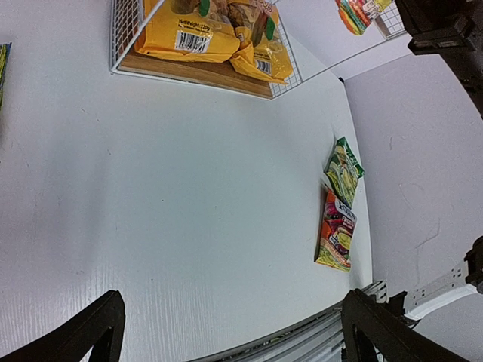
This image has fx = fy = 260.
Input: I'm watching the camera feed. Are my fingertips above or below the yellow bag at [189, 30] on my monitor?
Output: below
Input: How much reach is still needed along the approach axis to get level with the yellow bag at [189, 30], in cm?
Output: 24.1
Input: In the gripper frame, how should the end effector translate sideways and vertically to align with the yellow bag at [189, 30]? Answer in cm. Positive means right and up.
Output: [-5.2, 12.8]
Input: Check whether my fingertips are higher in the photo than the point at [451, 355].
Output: yes
